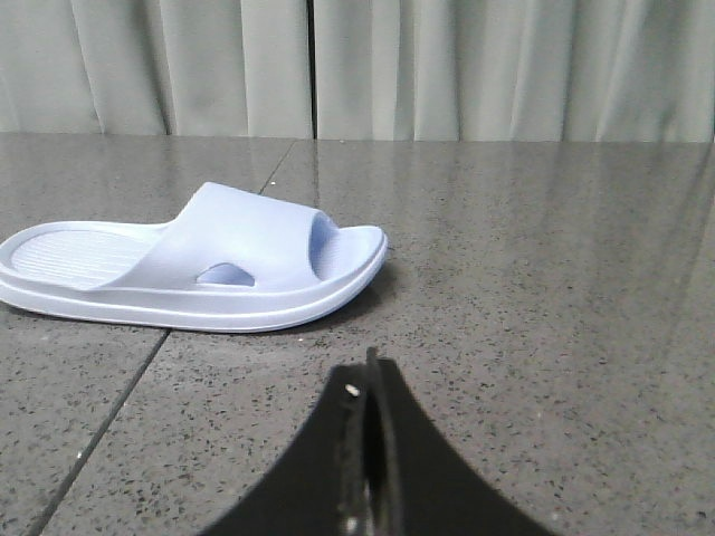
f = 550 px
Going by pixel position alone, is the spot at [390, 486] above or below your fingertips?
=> Below
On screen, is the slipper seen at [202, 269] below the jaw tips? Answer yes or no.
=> No
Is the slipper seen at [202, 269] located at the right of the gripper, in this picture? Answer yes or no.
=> No
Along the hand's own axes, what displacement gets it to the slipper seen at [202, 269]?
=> 8.6 centimeters left, then 4.0 centimeters down, then 17.6 centimeters forward
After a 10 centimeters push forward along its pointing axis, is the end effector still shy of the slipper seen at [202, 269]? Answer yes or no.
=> Yes
